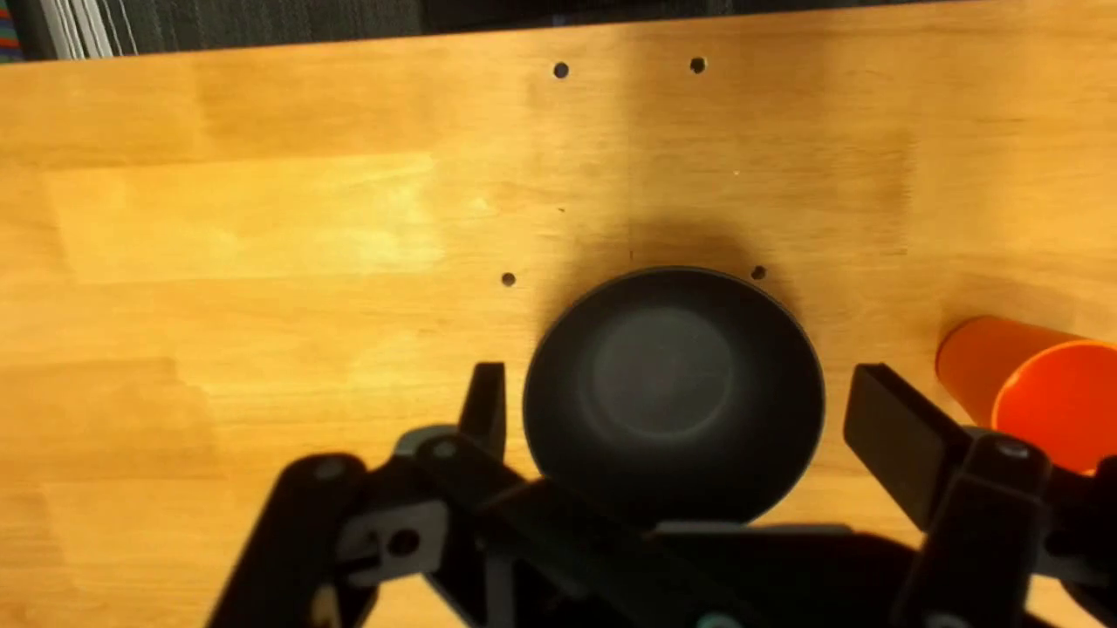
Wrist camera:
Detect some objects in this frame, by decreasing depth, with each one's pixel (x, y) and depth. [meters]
- black bowl: [670, 393]; 0.434 m
- orange cup: [1055, 392]; 0.386 m

